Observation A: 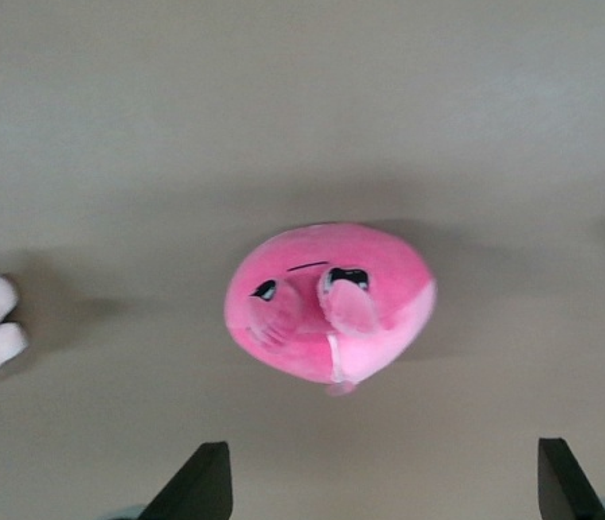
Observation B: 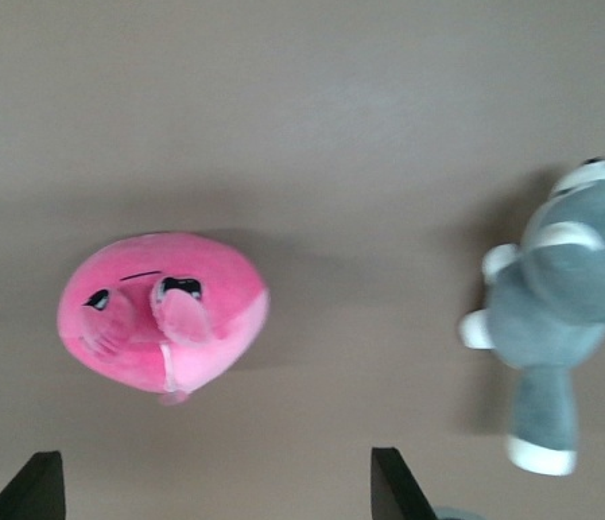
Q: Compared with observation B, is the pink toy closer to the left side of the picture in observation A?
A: No.
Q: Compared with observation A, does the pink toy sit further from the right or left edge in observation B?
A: Right.
